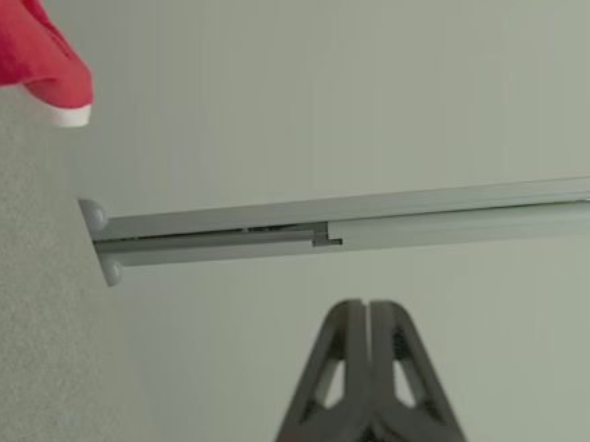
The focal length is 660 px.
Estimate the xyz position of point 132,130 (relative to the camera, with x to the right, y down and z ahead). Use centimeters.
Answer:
(-16.8, -9.3, 72.5)

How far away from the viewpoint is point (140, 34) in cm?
67.9

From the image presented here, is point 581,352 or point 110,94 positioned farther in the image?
point 581,352

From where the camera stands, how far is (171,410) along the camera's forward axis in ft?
2.968

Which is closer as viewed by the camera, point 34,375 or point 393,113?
point 34,375

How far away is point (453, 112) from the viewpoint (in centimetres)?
69.9

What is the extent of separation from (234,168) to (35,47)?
1.784 ft

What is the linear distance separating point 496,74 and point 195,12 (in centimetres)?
30.8

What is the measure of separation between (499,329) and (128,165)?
0.494 metres

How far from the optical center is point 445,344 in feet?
2.740

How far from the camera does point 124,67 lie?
69.5 centimetres

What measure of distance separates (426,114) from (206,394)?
474 millimetres

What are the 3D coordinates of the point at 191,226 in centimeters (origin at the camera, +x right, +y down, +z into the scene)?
(-11.7, 0.8, 77.8)

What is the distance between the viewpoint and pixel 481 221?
2.485ft

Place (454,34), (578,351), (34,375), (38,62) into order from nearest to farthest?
(38,62) → (34,375) → (454,34) → (578,351)

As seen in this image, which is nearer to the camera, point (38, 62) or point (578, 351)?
point (38, 62)

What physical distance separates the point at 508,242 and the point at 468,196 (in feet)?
0.268

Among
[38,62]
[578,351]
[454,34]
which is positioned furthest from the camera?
[578,351]

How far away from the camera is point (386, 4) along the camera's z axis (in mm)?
653

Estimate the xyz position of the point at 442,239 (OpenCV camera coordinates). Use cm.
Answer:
(17.6, 2.2, 76.9)

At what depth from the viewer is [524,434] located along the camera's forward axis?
0.904 metres

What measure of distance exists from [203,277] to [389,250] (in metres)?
0.226

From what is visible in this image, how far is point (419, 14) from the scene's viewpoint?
2.148 ft
